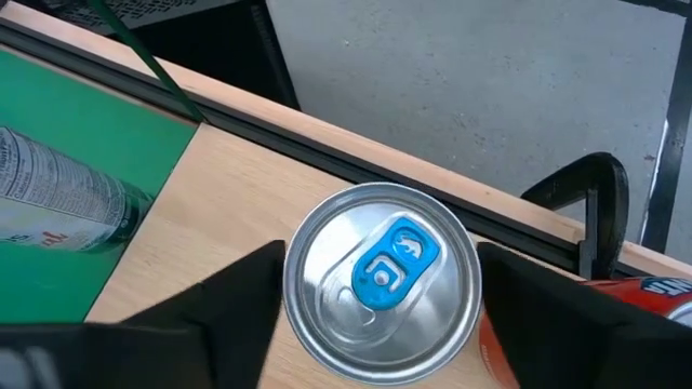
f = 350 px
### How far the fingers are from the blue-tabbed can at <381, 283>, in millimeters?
24 millimeters.

